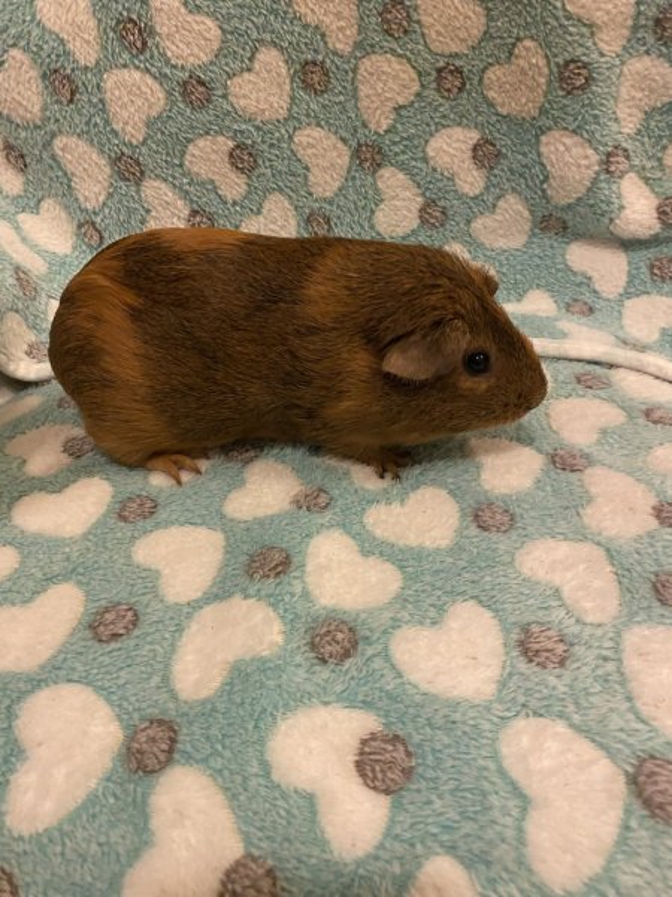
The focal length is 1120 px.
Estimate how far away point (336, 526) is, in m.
0.556
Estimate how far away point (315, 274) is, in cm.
55.0
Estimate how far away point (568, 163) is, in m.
0.696
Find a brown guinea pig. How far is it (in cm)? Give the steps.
Position in the image: (287, 346)
Opposite edges: (54, 341), (538, 359)
Size in pixels = sqrt((538 - 54)**2 + (359 - 341)**2) = 484 px
True size ~ 24.0 cm
Distance = focal length * true size / size in pixels = 1120 * 24.0 / 484 = 55.5 cm
